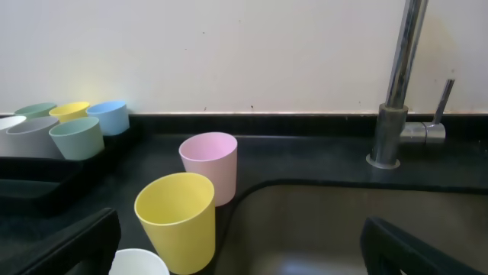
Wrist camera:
From the fingertips, how far forward (along the gripper axis) is the pink cup at (209,165)? Use cm. Answer in JSON.
Answer:
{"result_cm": 17.1}
From the fingertips, how far forward (along the gripper axis) is the faucet at (396,84)? Use cm. Answer in JSON.
Answer:
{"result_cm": 26.9}
From the fingertips, how far forward (along the gripper axis) is the white cup at (139,263)? Use cm. Answer in JSON.
Answer:
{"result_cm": 4.6}
In which direction and by how much should the end effector translate sideways to align with the white cup at (139,263)? Use cm. Answer in JSON. Count right as positive.
Answer:
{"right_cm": -7.9}
Lateral shift needed to align the end effector with the faucet at (396,84)? Use cm. Answer in JSON. Use signs: + is right.
Answer:
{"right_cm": 20.8}
Do we move right or left to line up with the pink cup at (209,165)? Answer in JSON.
Answer:
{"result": "left"}
